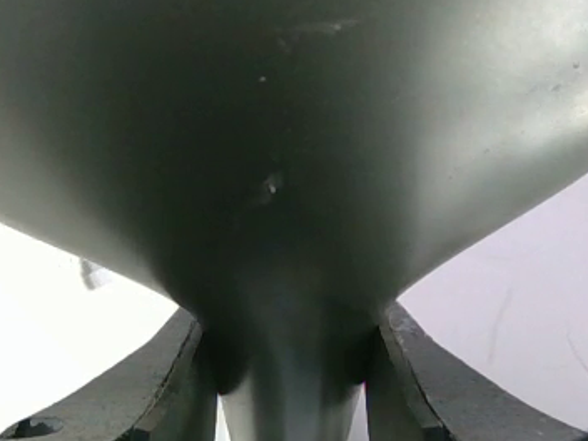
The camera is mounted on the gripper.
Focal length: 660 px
1. I'd like to know the distance between point (291,351) and point (81,418). Answer in m. A rough figure will do.
0.04 m
2. Depth of point (411,376) from the viewer?
A) 0.10 m
B) 0.16 m
A)
3. Checking: how far is point (273,299) from my camera right now?
A) 0.03 m
B) 0.07 m
C) 0.05 m
D) 0.10 m
D)
4. which of point (261,440) and point (291,351) does the camera see from farther away
A) point (291,351)
B) point (261,440)
B)
5. what is distance of point (525,418) to the camera
A) 0.04 m
B) 0.15 m
C) 0.08 m
C)
6. How far off is point (81,418) from whoever took this picture?
A) 0.08 m
B) 0.04 m
C) 0.02 m
A)
7. Guess how far point (219,204) is from the lens.
A) 0.13 m
B) 0.08 m
B)
